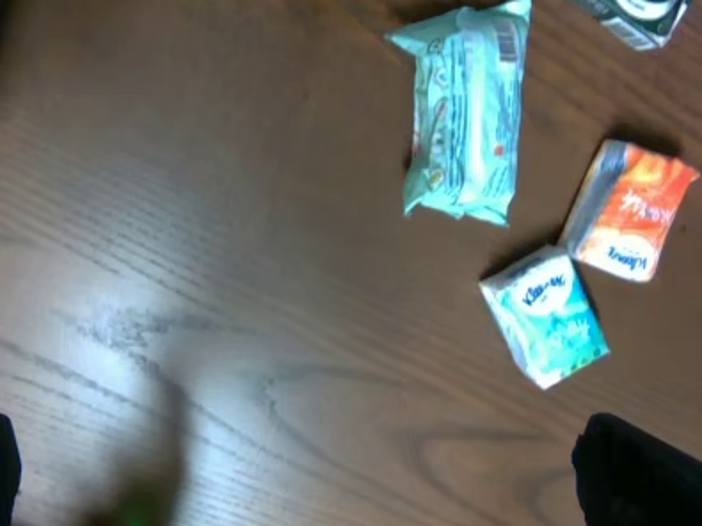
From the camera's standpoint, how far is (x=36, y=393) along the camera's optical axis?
345 millimetres

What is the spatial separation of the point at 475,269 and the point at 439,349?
0.187 feet

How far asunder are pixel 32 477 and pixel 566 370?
0.344m

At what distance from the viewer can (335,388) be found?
0.379m

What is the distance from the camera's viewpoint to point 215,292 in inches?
13.75

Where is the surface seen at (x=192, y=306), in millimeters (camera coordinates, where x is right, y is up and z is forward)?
(-98, -27, 349)

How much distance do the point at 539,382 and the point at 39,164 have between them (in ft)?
1.067

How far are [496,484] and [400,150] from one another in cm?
24.4

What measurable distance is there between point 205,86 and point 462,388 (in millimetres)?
253

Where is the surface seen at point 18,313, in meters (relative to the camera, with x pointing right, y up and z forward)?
(-0.201, -0.031, 0.331)

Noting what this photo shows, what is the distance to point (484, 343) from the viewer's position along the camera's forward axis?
1.278ft

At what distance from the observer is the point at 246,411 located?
0.373 meters

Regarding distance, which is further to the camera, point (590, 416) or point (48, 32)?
point (590, 416)

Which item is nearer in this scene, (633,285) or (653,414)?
(633,285)

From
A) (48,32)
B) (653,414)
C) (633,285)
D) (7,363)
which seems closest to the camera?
(48,32)

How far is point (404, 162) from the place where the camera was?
0.350m

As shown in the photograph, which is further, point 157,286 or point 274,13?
point 157,286

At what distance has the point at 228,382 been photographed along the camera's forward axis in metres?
0.365

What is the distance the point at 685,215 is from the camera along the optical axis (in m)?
0.391

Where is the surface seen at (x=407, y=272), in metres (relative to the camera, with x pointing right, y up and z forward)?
(0.035, -0.006, 0.368)

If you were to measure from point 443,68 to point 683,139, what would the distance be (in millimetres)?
173

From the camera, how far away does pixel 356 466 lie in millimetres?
396

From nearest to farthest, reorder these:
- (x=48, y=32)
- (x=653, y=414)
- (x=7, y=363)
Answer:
(x=48, y=32), (x=7, y=363), (x=653, y=414)
